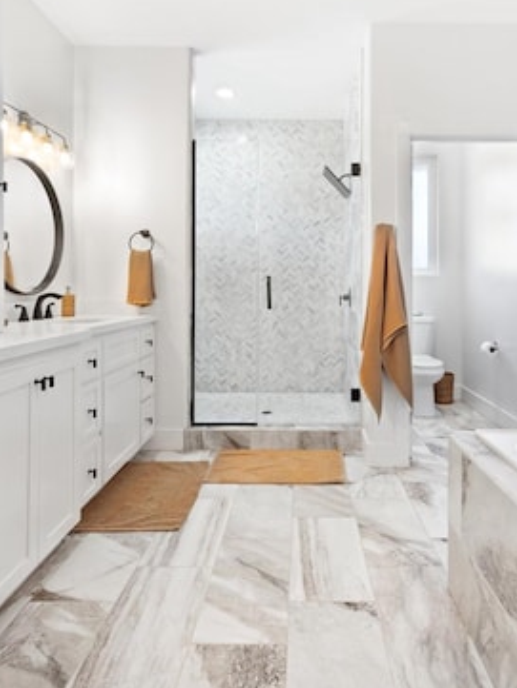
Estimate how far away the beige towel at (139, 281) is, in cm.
334.4
